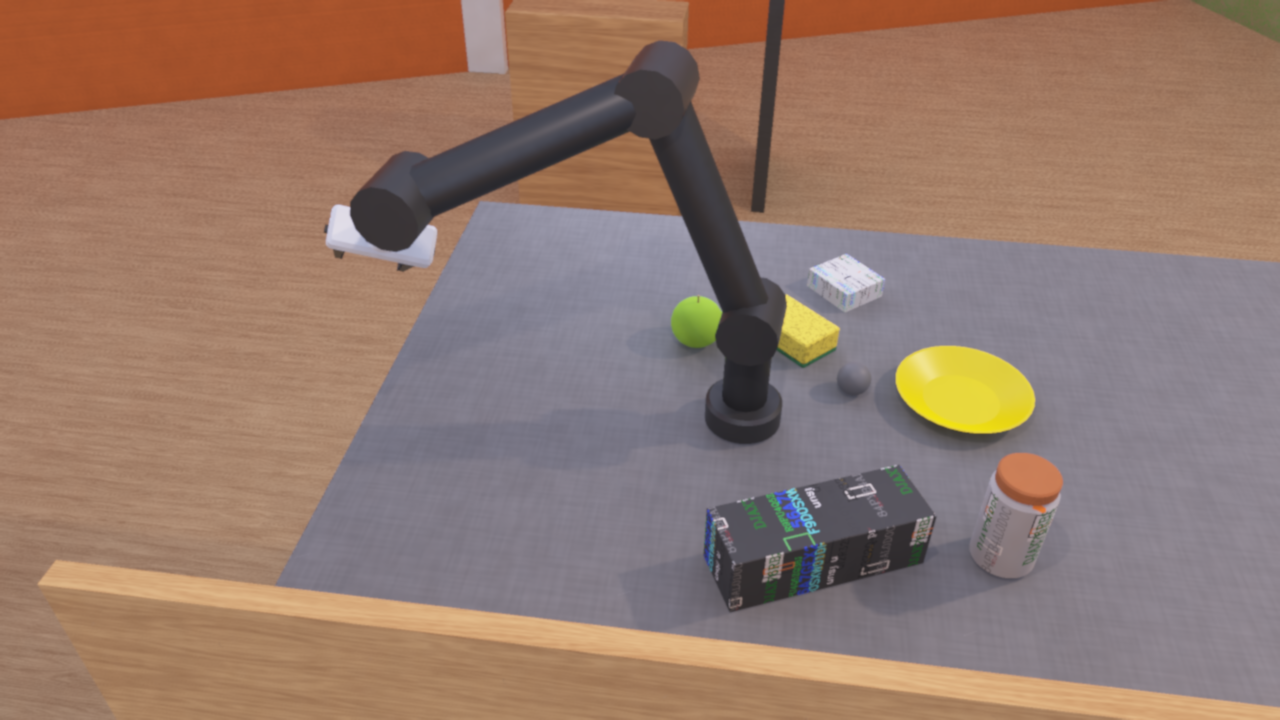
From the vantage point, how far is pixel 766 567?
89.3 centimetres

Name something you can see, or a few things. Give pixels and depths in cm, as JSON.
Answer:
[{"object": "plate", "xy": [965, 389], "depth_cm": 116.8}, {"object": "box", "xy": [845, 282], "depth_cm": 129.7}]

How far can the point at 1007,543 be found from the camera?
0.920m

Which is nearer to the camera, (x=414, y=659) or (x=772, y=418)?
(x=414, y=659)

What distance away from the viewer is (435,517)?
1010 mm

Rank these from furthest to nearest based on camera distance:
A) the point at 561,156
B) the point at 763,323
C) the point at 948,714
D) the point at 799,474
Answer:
the point at 799,474 > the point at 763,323 > the point at 561,156 > the point at 948,714

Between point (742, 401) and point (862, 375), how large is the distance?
0.522 ft

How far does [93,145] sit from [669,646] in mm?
3625

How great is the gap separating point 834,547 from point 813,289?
1.660 feet

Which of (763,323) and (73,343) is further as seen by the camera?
(73,343)

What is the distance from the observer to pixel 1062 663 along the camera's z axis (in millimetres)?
879

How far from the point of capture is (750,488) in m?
1.045

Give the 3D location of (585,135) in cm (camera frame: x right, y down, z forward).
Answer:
(-4.9, -20.2, 88.7)

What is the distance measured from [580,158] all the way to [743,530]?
7.228 ft

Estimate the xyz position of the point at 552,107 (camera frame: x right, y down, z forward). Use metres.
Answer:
(-0.079, -0.228, 0.889)

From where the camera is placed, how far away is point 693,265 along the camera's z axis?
1379 millimetres

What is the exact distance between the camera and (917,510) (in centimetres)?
92.9

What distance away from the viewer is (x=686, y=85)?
882 millimetres
